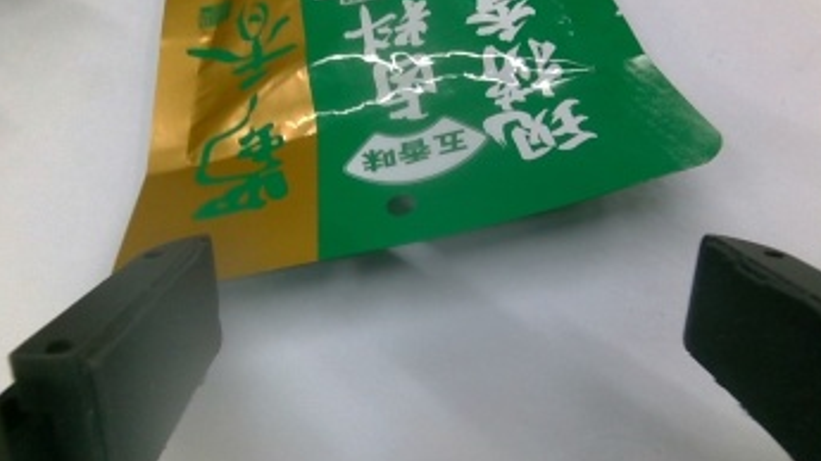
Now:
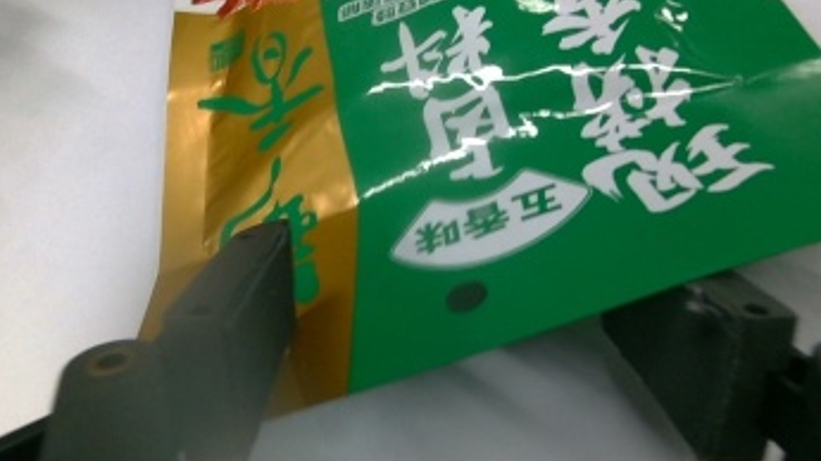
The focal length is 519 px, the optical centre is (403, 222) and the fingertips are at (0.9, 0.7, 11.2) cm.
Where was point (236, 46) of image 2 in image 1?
[224, 10]
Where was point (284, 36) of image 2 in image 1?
[266, 6]
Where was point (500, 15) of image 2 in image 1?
[437, 7]
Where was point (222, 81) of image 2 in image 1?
[210, 36]
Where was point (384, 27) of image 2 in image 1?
[349, 6]
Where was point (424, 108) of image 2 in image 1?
[374, 67]
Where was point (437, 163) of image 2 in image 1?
[380, 106]
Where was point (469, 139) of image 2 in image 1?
[406, 90]
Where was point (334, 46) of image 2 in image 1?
[308, 16]
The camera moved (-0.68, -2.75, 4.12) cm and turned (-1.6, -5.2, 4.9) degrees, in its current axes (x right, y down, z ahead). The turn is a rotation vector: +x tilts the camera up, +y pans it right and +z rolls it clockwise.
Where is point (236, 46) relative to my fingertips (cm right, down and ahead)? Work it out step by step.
Same point in image 1: (224, 10)
Lens distortion: small
Without the rotation = (224, 10) rotated by (1.6, 5.2, -4.9) degrees = (256, 13)
Disparity in y = 13 - 46 = -33 px
Pixels from centre = 13 - 222 = -209 px
Depth = (focal length * move down - pixels from centre * move ahead) / disparity = (519 * (-2.75) - (-209) * 4.12) / (-33) = (-1427.25 - (-861.08)) / (-33) = -566.17 / (-33) = 17.2 cm
Right of the camera = (x - centre x) * depth / focal length = (236 - 403) * 17.2 / 519 = -5.5 cm
Down from the camera = (y - centre y) * depth / focal length = (46 - 222) * 17.2 / 519 = -5.8 cm
From the fingertips = (right, down, depth) - fingertips = (-5.5, -5.8, 17.2) - (0.9, 0.7, 11.2) = (-6.4, -6.5, 6.0) cm
Between the fingers? no
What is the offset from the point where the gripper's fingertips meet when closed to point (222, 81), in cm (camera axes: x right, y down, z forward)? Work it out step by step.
Same point in image 1: (210, 36)
Lens distortion: small
Without the rotation = (210, 36) rotated by (1.6, 5.2, -4.9) degrees = (245, 40)
Disparity in y = 40 - 81 = -41 px
Pixels from centre = 40 - 222 = -182 px
Depth = (focal length * move down - pixels from centre * move ahead) / disparity = (519 * (-2.75) - (-182) * 4.12) / (-41) = (-1427.25 - (-749.84)) / (-41) = -677.41 / (-41) = 16.5 cm
Right of the camera = (x - centre x) * depth / focal length = (222 - 403) * 16.5 / 519 = -5.8 cm
Down from the camera = (y - centre y) * depth / focal length = (81 - 222) * 16.5 / 519 = -4.5 cm
From the fingertips = (right, down, depth) - fingertips = (-5.8, -4.5, 16.5) - (0.9, 0.7, 11.2) = (-6.7, -5.2, 5.3) cm
Between the fingers? no
